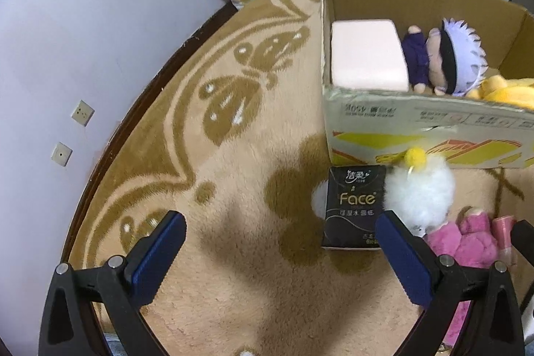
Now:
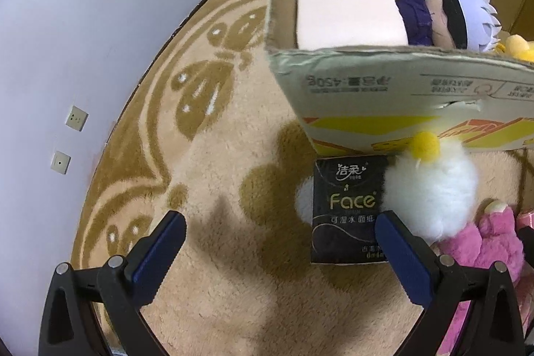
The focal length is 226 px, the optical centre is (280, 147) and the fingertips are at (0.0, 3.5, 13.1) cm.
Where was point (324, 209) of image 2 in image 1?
[335, 204]
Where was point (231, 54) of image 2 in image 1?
[257, 73]
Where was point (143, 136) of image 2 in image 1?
[168, 136]
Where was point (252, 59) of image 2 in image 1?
[278, 81]
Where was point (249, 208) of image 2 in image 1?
[273, 204]
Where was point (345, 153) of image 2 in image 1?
[353, 162]
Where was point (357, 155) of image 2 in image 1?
[362, 164]
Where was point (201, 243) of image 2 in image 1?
[228, 231]
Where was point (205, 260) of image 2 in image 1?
[230, 246]
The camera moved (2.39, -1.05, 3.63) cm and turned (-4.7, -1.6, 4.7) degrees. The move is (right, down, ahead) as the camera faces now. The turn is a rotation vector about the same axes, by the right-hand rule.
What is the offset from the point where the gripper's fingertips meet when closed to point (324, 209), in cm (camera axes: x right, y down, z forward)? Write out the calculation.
Same point in image 1: (335, 204)
Lens distortion: small
Without the rotation = (335, 204) rotated by (4.7, 1.6, -4.7) degrees = (344, 180)
Disparity in y = 180 - 209 = -29 px
Pixels from centre = 180 - 147 = 33 px
Depth = (focal length * move down - pixels from centre * move ahead) / disparity = (226 * (-1.05) - 33 * 3.63) / (-29) = (-237.3 - 119.79) / (-29) = -357.09 / (-29) = 12.3 cm
Right of the camera ≈ 2.5 cm
Down from the camera ≈ 3.5 cm
Offset = (right, down, depth) - fingertips = (2.5, 3.5, 12.3) - (0.0, 3.5, 13.1) = (2.5, 0.0, -0.8) cm
Would the fingertips close on that exact spot? maybe
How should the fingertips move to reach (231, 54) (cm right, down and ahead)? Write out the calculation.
Same point in image 1: (257, 73)
Lens distortion: too large to triangulate
Depth by eye ≈ 22.8 cm
Right of the camera ≈ -5.4 cm
Down from the camera ≈ -10.2 cm
Offset = (right, down, depth) - fingertips = (-5.4, -10.2, 22.8) - (0.0, 3.5, 13.1) = (-5.4, -13.7, 9.7) cm
Would the fingertips close on that exact spot? no
